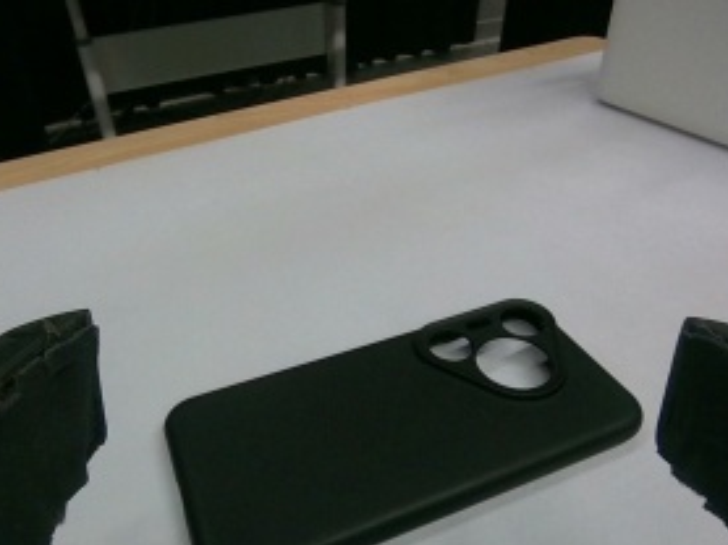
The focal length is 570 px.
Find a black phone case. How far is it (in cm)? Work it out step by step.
Location: (388, 446)
Edge pixels: (184, 508), (601, 369)
Size in the image = √((601 − 184)² + (508 − 369)²) = 440 px
Actual size ≈ 16.1 cm
Depth = focal length × actual size ÷ size in the image = 570 × 16.1 ÷ 440 = 20.9 cm
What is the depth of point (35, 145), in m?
1.577
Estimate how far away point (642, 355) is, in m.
0.240
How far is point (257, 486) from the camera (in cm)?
18.4
